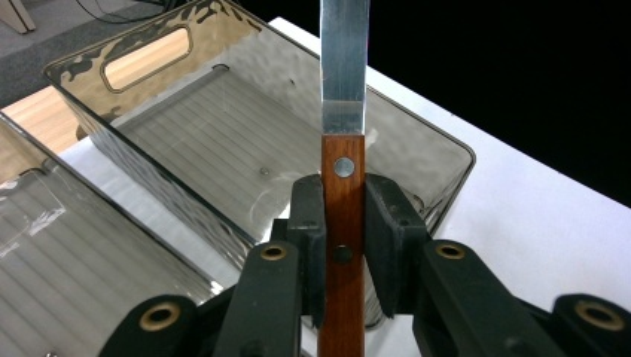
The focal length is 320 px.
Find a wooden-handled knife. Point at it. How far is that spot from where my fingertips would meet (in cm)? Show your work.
Where the fingertips would meet: pixel (342, 200), depth ≈ 11.4 cm
Wooden-handled knife: pixel (343, 223), depth ≈ 9.2 cm
Ahead = object depth - fingertip depth = 9.2 - 11.4 = -2.2 cm
Right of the fingertips ≈ -0.2 cm
Down from the fingertips ≈ 0.5 cm
Distance = √(ahead² + right² + down²) = √((-2.2)² + (-0.2)² + 0.5²) = 2.3 cm
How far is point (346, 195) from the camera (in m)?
0.092
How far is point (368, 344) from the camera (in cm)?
22.3
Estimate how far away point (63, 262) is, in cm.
21.8
